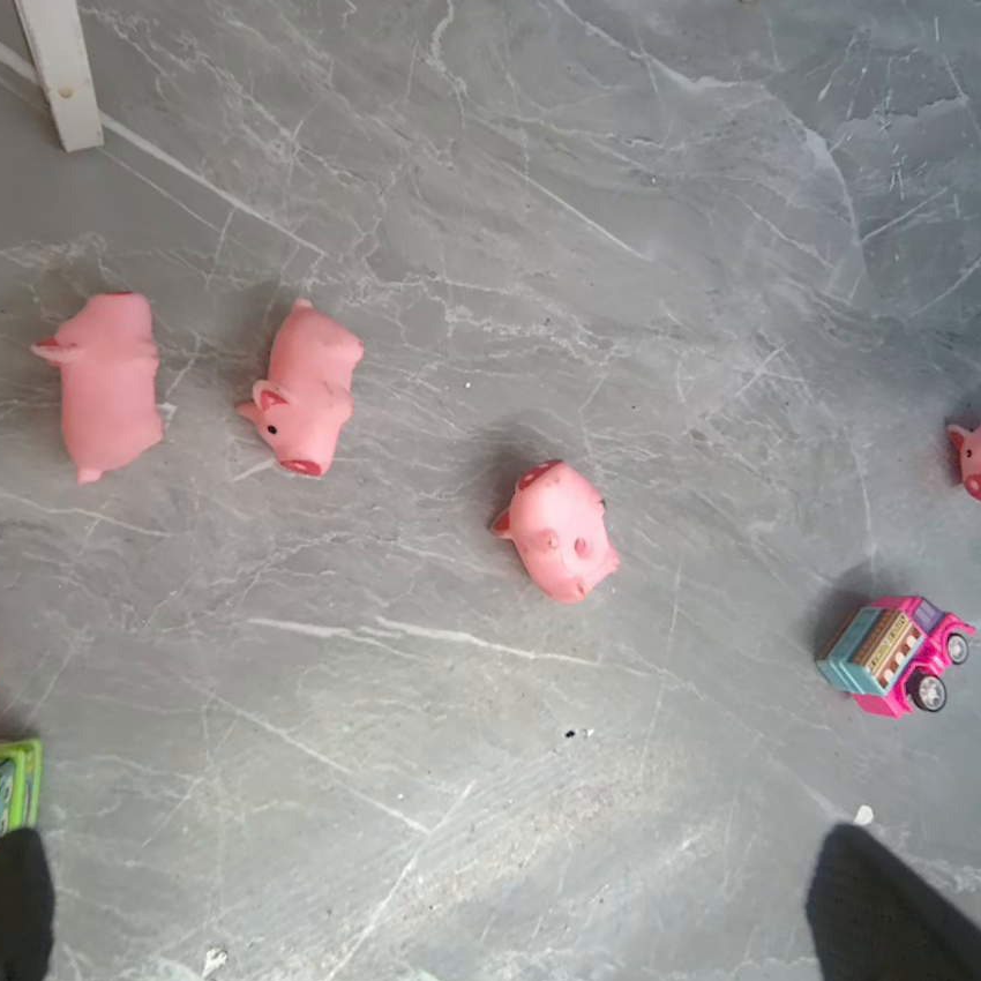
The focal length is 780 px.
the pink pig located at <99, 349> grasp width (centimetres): 2.6
